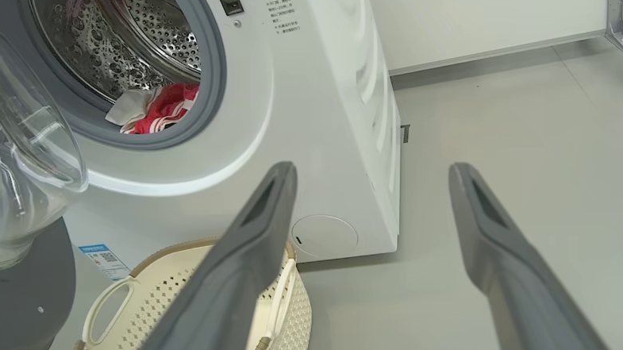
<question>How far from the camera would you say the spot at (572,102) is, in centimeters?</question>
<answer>87.7 centimeters</answer>
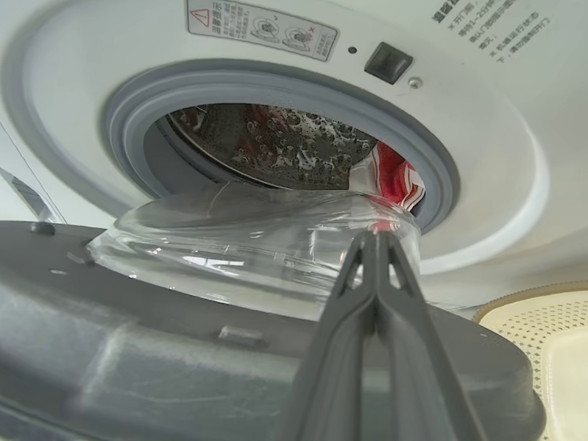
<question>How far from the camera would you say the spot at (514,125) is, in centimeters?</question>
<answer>21.4 centimeters</answer>
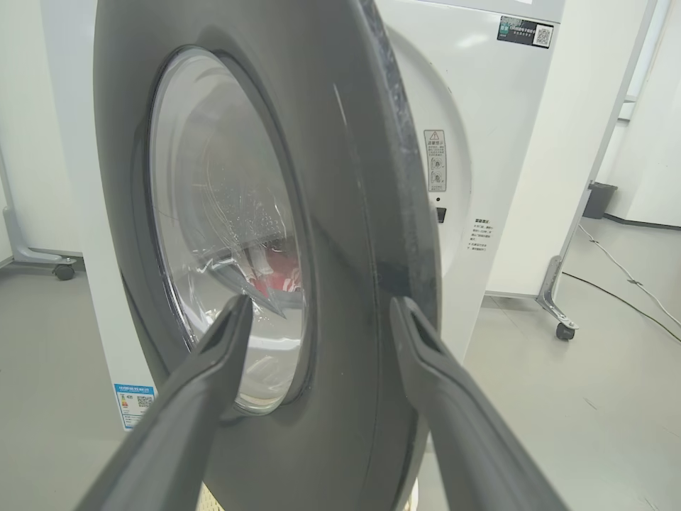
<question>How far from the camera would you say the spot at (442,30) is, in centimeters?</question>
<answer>39.6 centimeters</answer>
